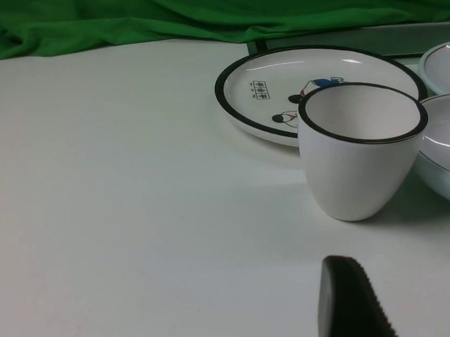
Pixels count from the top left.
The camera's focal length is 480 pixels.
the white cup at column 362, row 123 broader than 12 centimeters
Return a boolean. false
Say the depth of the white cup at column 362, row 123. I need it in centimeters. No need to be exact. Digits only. 33
